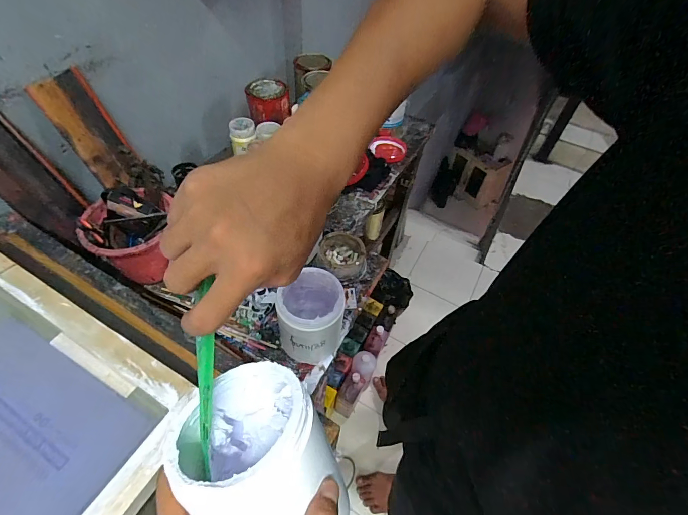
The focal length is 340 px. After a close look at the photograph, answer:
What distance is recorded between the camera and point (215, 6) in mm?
806

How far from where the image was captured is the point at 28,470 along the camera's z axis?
336 mm

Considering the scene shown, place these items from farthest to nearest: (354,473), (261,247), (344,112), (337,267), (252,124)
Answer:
(354,473) > (252,124) > (337,267) > (344,112) > (261,247)

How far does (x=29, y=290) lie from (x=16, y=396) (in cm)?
11.9

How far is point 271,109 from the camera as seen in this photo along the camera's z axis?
90.4 centimetres

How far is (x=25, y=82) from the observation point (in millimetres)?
569

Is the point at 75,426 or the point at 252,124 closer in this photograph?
the point at 75,426

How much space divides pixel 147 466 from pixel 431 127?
1.068m

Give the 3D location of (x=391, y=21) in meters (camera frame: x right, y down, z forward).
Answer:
(0.035, -0.170, 0.249)

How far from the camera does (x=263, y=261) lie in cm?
19.1

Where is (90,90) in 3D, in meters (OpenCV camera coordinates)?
(-0.474, -0.313, 0.644)

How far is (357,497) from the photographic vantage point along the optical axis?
3.667 feet

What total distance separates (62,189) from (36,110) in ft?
0.435

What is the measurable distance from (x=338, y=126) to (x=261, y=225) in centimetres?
8.9

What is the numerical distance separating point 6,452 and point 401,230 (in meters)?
1.650

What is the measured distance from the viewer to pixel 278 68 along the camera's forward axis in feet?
3.618

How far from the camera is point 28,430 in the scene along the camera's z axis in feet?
1.168

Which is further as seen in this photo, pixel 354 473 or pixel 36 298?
pixel 354 473

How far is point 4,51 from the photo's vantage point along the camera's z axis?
1.772 ft

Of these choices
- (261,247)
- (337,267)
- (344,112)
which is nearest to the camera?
(261,247)

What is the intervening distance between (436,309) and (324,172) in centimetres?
140.7

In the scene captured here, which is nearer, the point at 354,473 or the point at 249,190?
the point at 249,190

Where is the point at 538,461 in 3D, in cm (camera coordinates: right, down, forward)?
(18.1, 19.0, 32.0)
